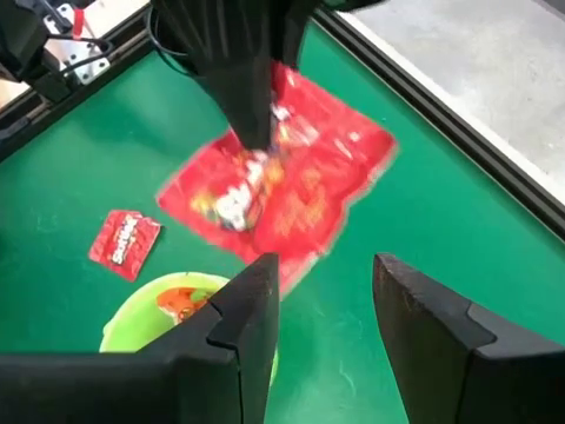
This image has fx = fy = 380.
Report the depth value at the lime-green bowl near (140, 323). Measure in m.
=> 0.356 m
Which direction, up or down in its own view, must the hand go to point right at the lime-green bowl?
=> down
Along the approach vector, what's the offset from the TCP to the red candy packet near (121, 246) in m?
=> 0.338 m
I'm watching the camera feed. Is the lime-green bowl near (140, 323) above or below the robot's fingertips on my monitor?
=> below
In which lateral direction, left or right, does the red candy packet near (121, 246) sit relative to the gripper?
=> left
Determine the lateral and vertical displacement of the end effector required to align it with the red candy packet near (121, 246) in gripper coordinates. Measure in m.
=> left: 0.234 m / down: 0.156 m
